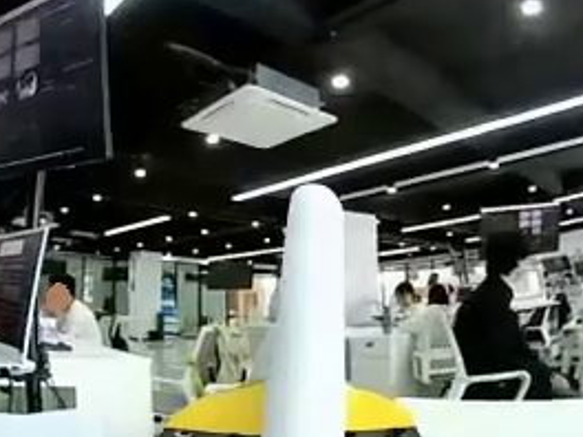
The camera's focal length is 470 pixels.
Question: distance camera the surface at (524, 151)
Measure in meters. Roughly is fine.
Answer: 4.99 m, roughly.

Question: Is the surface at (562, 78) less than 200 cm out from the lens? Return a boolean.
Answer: false

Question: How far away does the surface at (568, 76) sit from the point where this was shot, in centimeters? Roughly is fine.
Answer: I'd say 356 cm.

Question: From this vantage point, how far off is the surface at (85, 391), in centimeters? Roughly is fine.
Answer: Close to 187 cm.

